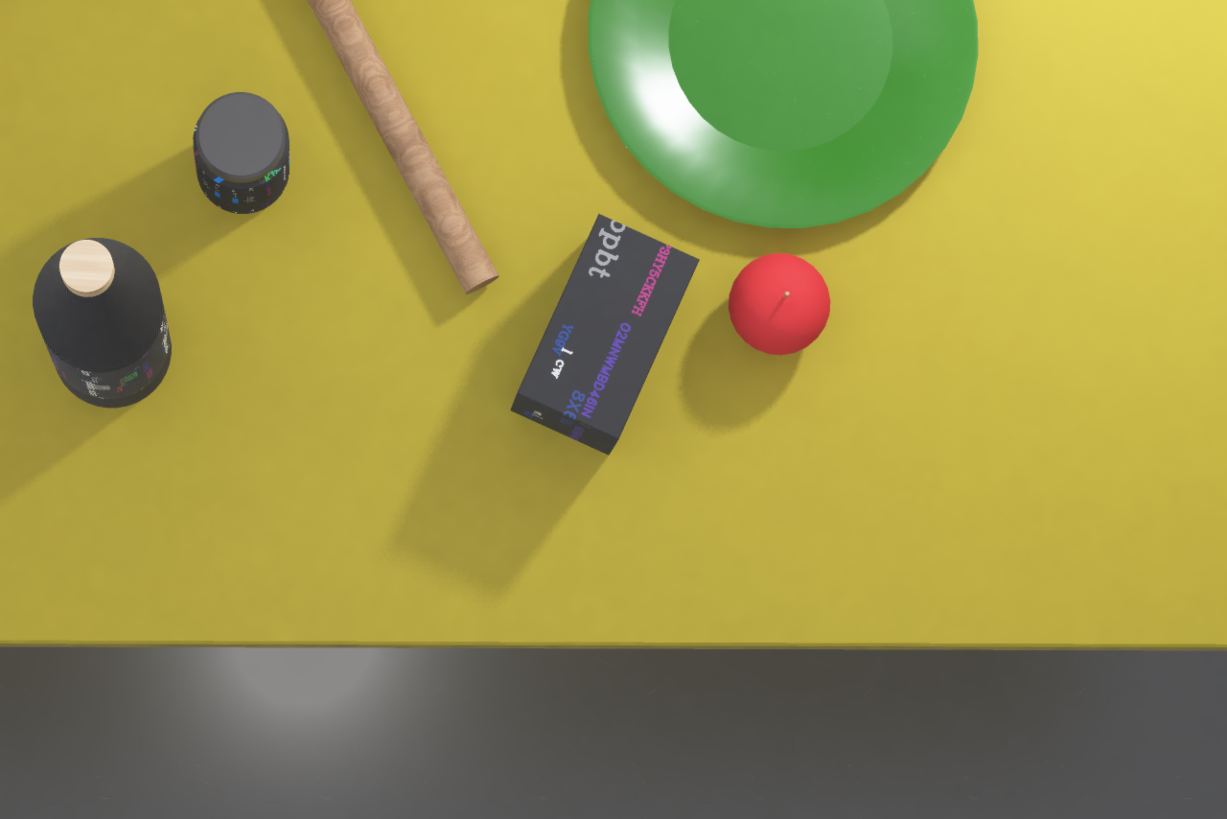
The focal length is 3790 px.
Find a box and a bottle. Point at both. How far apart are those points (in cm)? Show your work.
Box: pixel (604, 335), depth ~ 238.8 cm
Bottle: pixel (104, 321), depth ~ 221.2 cm
Difference across the image ~ 29.2 cm
Depth difference = 238.8 - 221.2 = 17.6 cm
Straight-line distance = sqrt(difference across the image**2 + depth difference**2) = sqrt(29.2**2 + 17.6**2) = 34.1 cm
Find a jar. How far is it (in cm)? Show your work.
Pixel: (242, 152)
Edge pixels: (194, 152), (289, 152)
Apparent span = 289 - 194 = 95 px
Physical span ~ 5.9 cm
Distance = focal length * physical span / apparent span = 3790 * 5.9 / 95 = 235.4 cm
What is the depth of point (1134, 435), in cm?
248.5
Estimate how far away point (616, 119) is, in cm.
246.7
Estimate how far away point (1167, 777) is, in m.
3.19
